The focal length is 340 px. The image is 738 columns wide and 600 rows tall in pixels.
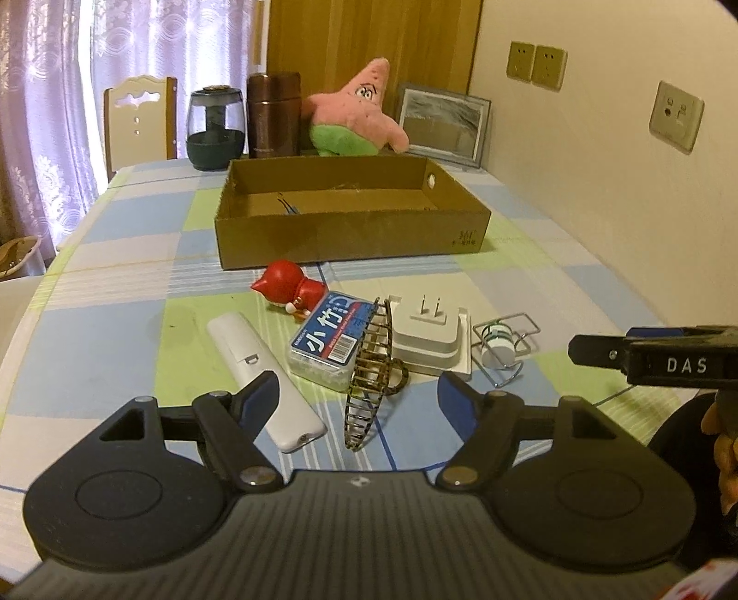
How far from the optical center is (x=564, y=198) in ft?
1.797

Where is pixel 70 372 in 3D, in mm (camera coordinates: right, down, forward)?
(-269, 74, 230)

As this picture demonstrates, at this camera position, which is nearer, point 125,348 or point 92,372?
point 92,372

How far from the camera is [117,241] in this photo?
0.396 metres

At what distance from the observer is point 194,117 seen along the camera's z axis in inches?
21.63

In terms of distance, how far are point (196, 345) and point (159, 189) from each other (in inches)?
15.73

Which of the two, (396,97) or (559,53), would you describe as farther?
(396,97)

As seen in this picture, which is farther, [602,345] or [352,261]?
[352,261]

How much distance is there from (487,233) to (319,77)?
49.3 cm

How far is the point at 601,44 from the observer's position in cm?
35.8

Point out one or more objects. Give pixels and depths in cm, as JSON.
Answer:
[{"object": "chair", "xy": [138, 120], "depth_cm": 100.2}, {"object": "pink star plush", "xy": [354, 113], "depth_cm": 60.6}, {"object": "small white-green bottle", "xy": [500, 349], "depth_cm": 28.0}, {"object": "blue toothpick box", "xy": [329, 339], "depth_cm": 27.1}, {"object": "red figurine", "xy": [288, 289], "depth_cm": 31.8}, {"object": "white plug adapter", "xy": [431, 335], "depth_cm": 28.2}]

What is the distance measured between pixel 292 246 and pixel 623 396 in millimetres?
399

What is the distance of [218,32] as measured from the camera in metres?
1.073

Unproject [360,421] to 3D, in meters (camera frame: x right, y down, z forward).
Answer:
(0.000, 0.096, 0.248)

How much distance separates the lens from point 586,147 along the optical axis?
18.54 inches

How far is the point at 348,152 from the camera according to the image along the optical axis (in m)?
0.653

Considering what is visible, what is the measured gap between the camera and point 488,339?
29.1 cm

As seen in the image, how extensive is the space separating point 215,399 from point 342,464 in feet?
0.519
